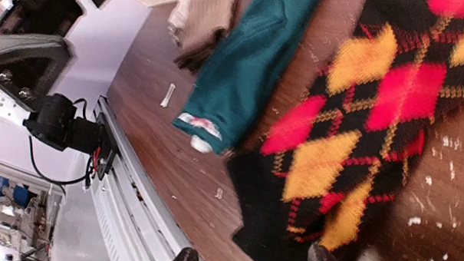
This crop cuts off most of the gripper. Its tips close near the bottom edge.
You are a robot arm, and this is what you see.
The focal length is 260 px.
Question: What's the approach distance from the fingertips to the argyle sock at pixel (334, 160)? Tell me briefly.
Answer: 1.8 inches more.

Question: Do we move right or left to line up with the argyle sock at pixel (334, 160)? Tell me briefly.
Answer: Going by the photo, right.

